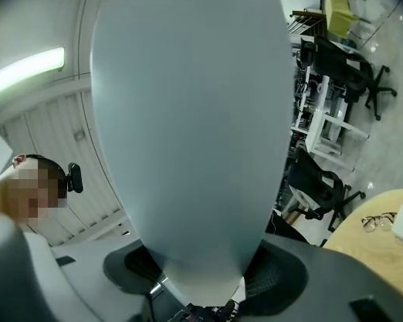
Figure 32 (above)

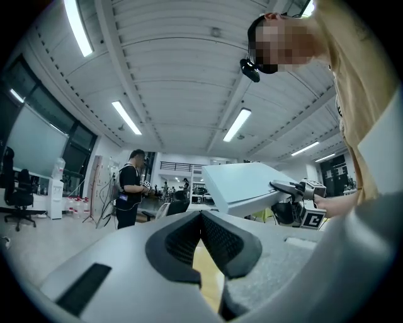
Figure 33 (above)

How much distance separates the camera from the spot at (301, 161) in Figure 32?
99.6 centimetres

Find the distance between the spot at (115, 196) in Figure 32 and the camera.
167.1 centimetres

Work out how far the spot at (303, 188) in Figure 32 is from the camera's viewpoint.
92.0 centimetres

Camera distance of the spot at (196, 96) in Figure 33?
174.1 centimetres

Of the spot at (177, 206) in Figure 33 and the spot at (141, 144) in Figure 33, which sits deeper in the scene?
the spot at (141, 144) in Figure 33

